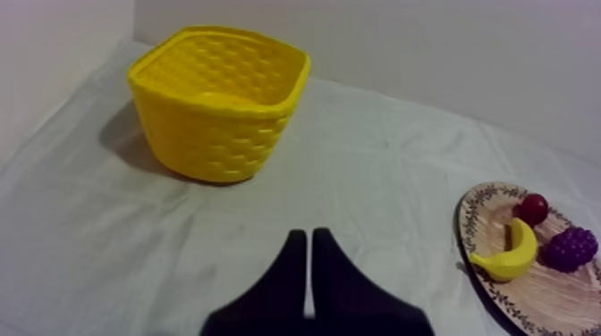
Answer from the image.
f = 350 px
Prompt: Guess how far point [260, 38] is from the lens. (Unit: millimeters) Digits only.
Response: 492

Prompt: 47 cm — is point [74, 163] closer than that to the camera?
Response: Yes.

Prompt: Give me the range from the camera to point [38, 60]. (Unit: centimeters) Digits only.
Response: 35.1

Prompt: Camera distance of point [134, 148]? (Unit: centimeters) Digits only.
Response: 40.7

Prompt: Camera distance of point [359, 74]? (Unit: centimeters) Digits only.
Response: 67.7

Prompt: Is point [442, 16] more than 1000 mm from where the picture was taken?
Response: No.

